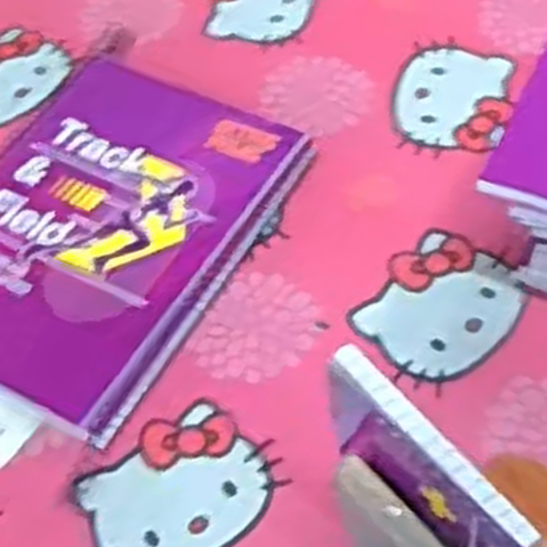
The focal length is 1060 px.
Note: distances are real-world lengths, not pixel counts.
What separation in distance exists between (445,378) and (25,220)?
0.237 metres

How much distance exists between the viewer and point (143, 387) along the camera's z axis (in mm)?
526

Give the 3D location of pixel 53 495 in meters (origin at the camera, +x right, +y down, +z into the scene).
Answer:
(-0.097, 0.100, 0.509)

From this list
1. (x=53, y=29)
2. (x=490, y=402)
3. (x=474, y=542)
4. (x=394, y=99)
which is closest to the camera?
(x=474, y=542)

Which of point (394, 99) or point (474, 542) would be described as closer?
point (474, 542)

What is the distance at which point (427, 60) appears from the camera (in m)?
0.631

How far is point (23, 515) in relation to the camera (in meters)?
0.507

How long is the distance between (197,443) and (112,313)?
79 millimetres

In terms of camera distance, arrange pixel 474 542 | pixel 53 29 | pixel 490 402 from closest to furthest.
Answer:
pixel 474 542 → pixel 490 402 → pixel 53 29

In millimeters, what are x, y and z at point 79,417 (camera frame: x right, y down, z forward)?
(-89, 66, 518)

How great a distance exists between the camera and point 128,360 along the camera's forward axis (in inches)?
20.77

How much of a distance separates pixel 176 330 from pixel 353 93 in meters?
0.185

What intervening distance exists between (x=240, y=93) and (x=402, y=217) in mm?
134

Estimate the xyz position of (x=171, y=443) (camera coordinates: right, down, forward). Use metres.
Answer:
(-0.046, 0.079, 0.515)

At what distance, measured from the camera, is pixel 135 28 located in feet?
2.236

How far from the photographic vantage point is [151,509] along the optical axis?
1.633 feet

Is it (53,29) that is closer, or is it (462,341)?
(462,341)

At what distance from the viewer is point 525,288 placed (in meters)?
0.529

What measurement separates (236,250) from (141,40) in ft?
0.616

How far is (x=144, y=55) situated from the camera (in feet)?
2.171

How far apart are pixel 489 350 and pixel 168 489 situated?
0.163m

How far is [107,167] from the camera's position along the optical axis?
0.594 metres
